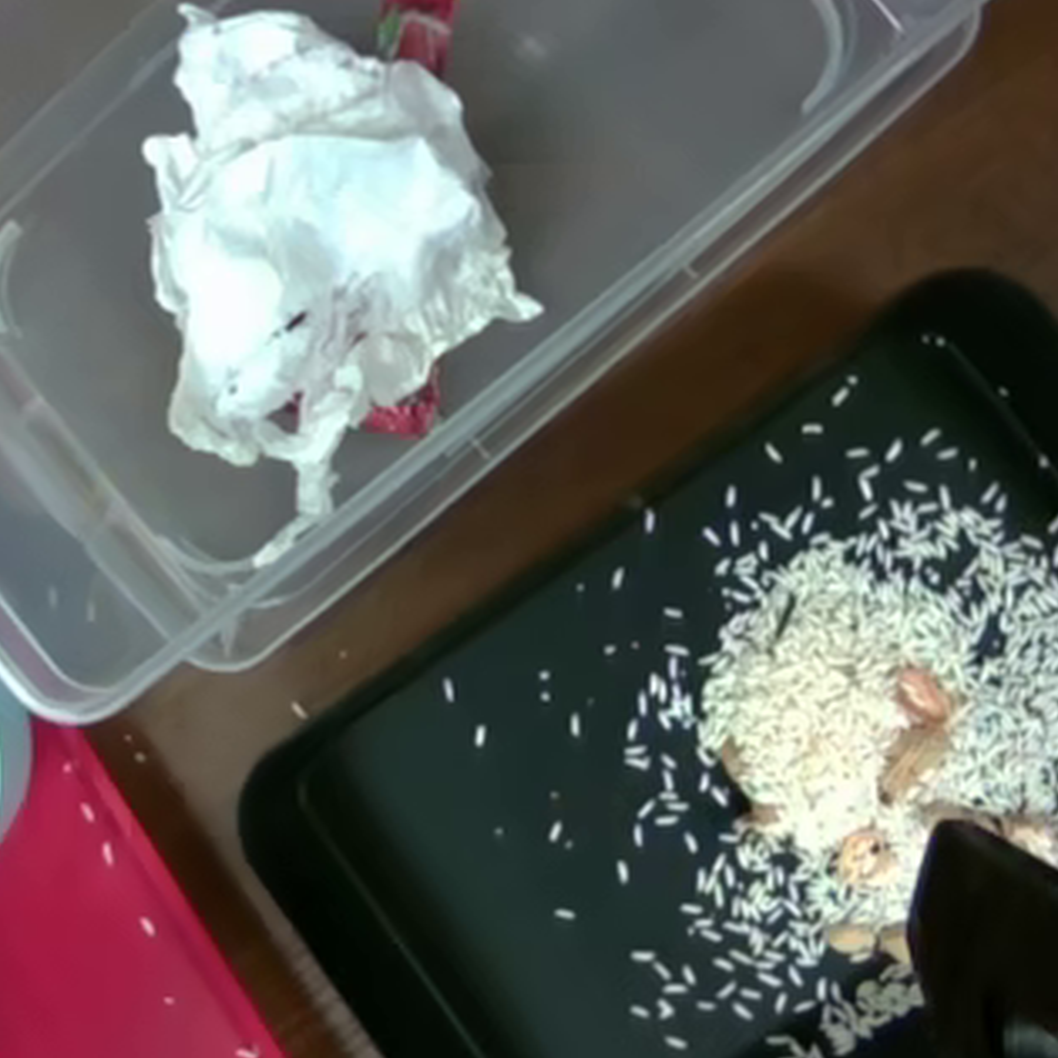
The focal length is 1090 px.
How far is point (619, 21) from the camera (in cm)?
34.8
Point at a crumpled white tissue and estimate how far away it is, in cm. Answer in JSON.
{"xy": [317, 240], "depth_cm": 31.3}
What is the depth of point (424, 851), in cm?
34.9
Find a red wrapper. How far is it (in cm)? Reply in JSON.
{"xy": [418, 11], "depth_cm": 32.1}
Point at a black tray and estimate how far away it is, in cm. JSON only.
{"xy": [434, 844], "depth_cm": 34.9}
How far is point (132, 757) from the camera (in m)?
0.366
